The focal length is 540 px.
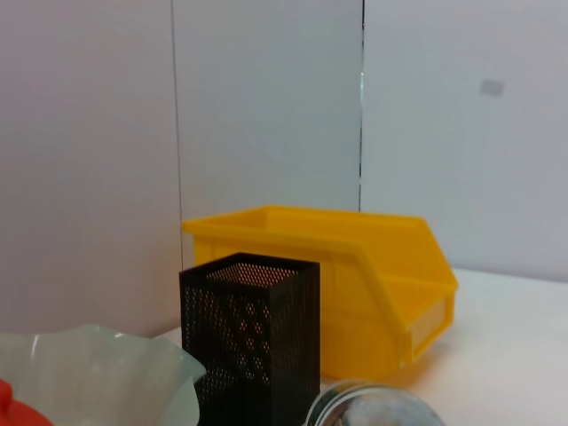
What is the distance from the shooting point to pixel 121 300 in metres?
0.516

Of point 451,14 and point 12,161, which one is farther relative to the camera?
point 451,14

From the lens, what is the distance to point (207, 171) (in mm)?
598

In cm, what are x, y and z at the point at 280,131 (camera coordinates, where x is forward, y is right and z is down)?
(70.2, 0.3, -10.9)

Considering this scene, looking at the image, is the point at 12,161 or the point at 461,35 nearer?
the point at 12,161

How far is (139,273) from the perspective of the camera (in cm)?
53.2

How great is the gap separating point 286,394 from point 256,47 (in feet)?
1.429

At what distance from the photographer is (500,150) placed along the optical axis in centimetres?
77.7

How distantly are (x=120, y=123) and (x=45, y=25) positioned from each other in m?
0.102

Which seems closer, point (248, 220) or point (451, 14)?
point (248, 220)

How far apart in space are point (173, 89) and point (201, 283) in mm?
267

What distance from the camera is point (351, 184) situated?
87.6 cm

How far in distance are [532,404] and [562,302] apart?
0.289m

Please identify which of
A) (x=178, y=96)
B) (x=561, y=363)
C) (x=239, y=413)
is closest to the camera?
(x=239, y=413)

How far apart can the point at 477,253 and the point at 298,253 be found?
0.471 m

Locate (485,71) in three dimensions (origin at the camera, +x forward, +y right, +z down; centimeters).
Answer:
(77.3, 29.4, -20.4)

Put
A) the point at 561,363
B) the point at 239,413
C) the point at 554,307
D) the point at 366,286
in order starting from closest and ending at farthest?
the point at 239,413 → the point at 366,286 → the point at 561,363 → the point at 554,307

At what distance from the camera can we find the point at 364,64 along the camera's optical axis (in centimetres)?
86.7

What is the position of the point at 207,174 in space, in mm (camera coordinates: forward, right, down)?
(598, -78, -45)

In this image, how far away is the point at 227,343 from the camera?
0.349 m

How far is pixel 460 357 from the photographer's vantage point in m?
0.497

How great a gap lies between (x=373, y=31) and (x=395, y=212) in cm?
28.7

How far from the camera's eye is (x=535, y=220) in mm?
765
